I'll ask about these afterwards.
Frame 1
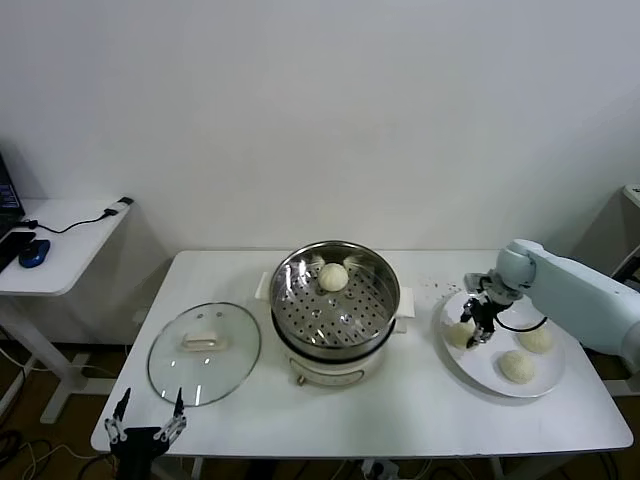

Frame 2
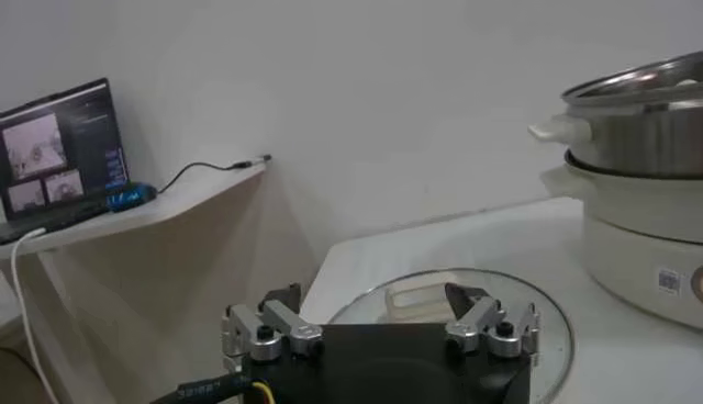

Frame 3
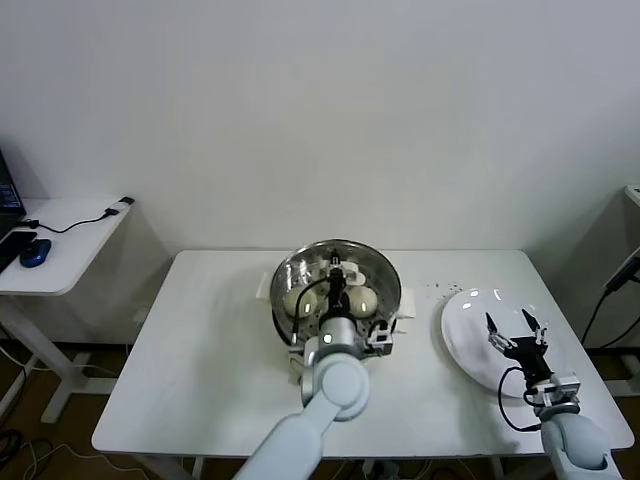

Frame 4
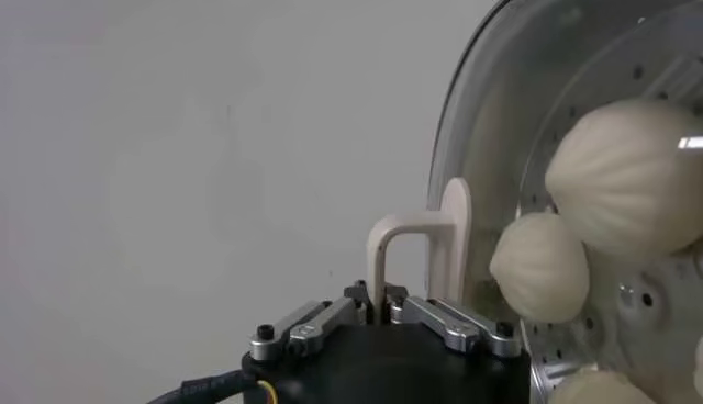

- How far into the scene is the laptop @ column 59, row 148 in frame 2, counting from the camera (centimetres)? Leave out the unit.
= 80
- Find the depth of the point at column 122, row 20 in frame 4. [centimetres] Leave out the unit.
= 47
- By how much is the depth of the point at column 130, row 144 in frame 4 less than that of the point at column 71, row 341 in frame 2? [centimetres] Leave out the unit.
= 37
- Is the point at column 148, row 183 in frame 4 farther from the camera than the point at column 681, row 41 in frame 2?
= No
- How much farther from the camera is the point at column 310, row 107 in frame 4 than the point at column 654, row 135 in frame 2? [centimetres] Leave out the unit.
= 20
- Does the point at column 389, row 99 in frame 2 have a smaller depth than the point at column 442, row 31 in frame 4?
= No
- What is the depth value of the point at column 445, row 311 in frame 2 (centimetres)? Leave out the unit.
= 40
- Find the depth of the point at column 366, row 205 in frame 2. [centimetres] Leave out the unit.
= 77
